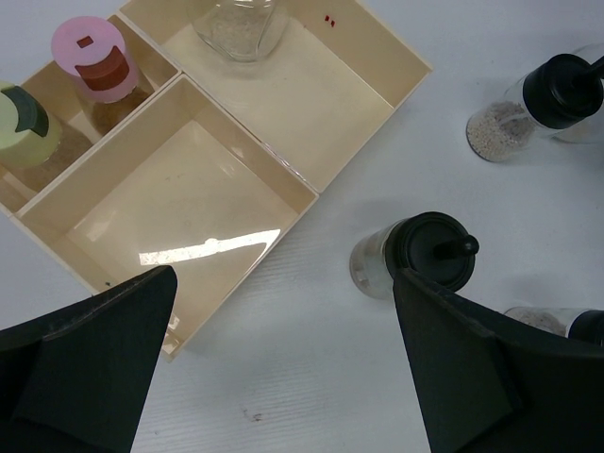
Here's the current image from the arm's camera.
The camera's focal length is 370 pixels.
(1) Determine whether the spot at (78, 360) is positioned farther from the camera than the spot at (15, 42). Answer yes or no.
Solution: No
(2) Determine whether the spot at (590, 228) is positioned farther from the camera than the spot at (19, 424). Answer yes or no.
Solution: Yes
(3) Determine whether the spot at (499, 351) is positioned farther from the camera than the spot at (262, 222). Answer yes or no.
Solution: No
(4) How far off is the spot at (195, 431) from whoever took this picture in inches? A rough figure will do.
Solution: 12 inches
